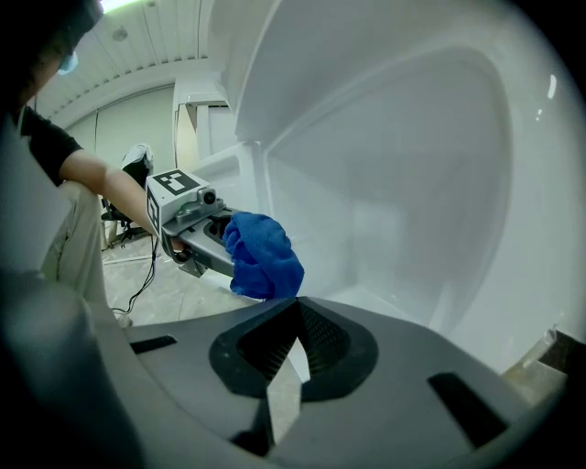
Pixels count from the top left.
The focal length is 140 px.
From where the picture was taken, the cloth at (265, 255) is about 12.8 cm away.
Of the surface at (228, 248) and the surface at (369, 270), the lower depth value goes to the surface at (228, 248).
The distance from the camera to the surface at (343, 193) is 26.0 cm.
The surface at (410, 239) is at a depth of 17.9 cm.
